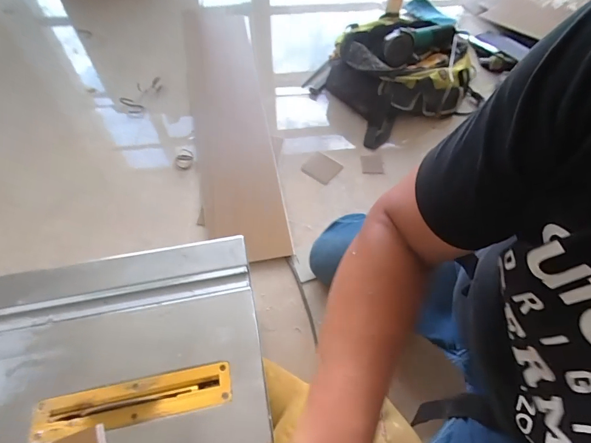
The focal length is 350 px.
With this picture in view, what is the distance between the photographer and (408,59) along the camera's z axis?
1.21m

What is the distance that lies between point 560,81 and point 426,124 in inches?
40.64

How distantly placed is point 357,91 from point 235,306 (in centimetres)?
85.3

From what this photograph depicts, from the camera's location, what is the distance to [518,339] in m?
0.27

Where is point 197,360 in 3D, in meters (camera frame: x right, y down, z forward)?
(-0.132, 0.188, 0.467)

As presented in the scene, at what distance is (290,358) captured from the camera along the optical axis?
2.347ft

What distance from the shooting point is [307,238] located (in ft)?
2.94

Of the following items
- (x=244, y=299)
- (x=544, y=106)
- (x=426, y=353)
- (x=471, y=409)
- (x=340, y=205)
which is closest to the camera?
(x=544, y=106)

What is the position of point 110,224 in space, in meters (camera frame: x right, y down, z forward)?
(-0.481, 0.008, 0.898)

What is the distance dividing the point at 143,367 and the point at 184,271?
143 mm

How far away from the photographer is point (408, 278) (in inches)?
12.54

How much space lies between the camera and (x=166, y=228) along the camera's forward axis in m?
0.90

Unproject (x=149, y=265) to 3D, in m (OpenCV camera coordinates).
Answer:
(-0.228, 0.068, 0.541)

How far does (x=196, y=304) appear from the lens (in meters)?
0.51

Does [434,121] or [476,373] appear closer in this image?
[476,373]

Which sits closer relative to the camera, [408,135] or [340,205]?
[340,205]

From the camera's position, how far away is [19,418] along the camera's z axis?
428mm

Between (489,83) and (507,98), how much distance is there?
1319 mm

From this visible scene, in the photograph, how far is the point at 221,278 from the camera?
53.2 centimetres

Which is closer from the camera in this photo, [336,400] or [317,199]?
[336,400]

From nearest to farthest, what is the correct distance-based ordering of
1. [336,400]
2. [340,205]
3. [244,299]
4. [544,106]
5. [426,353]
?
[544,106] < [336,400] < [244,299] < [426,353] < [340,205]

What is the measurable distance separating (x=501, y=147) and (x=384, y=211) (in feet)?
0.40

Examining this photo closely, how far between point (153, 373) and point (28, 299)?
0.23 metres
